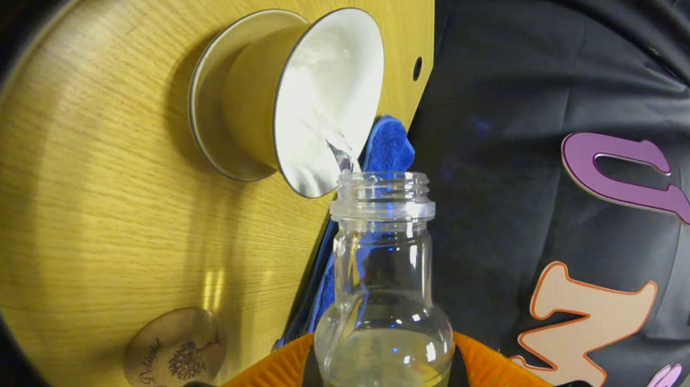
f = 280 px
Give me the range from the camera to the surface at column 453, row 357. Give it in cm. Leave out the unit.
9.2
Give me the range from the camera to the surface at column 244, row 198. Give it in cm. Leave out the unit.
20.2
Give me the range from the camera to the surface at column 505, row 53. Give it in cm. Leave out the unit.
43.4
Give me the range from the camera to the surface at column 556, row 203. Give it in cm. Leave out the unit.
41.9
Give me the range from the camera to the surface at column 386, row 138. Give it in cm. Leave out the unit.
36.4
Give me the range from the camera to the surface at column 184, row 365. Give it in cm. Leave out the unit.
15.5
